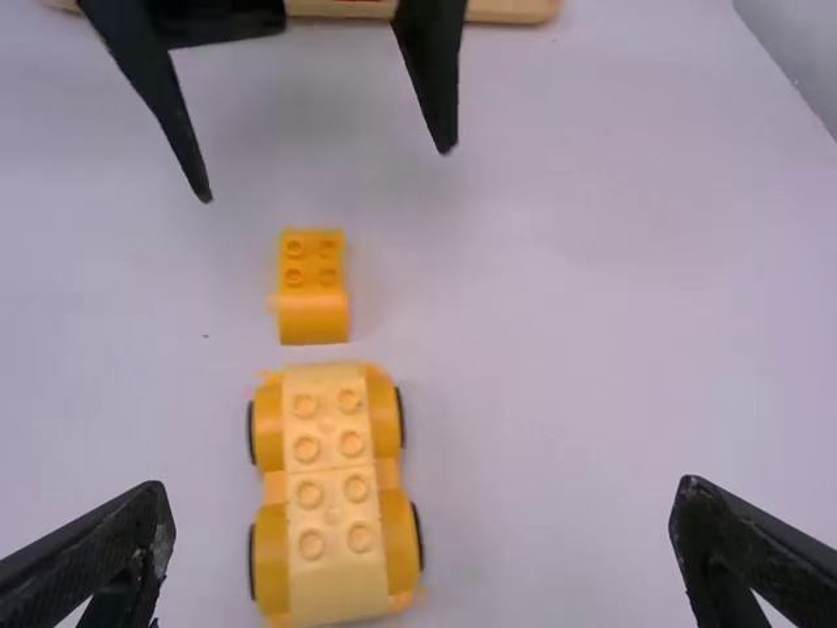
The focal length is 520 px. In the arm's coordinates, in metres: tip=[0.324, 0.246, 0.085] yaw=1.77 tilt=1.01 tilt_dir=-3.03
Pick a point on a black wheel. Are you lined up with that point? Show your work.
Black wheel: pixel (251, 448)
Where the gripper would land if lowered vertically: (389, 562)
Error right in the image ~ -0.054 m
Error up in the image ~ 0.044 m
Image right, in the arm's axes = (cos(yaw), sin(yaw)) = (cos(1.77), sin(1.77)) = (-0.198, 0.980)
Image up, in the arm's axes = (-sin(yaw), cos(yaw)) = (-0.980, -0.198)
Move = error right * image right + error up * image up = -0.054 * (-0.198, 0.980) + 0.044 * (-0.980, -0.198) = (-0.032, -0.062) m
Goal = tip + move = (0.324, 0.246) + (-0.032, -0.062) = (0.292, 0.184) m
Distance to move = sqrt((-0.032)**2 + (-0.062)**2) = 0.070 m
Lined up (within 0.02 m)? 0.070 >= 0.02, so no
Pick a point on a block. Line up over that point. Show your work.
Block: pixel (309, 301)
Where the gripper would land if lowered vertically: (389, 562)
Error right in the image ~ -0.038 m
Error up in the image ~ 0.109 m
Image right, in the arm's axes = (cos(yaw), sin(yaw)) = (cos(1.77), sin(1.77)) = (-0.198, 0.980)
Image up, in the arm's axes = (-sin(yaw), cos(yaw)) = (-0.980, -0.198)
Move = error right * image right + error up * image up = -0.038 * (-0.198, 0.980) + 0.109 * (-0.980, -0.198) = (-0.099, -0.059) m
Goal = tip + move = (0.324, 0.246) + (-0.099, -0.059) = (0.225, 0.187) m
Distance to move = sqrt((-0.099)**2 + (-0.059)**2) = 0.115 m
Lined up before the move (within 0.02 m)? 0.115 >= 0.02, so no
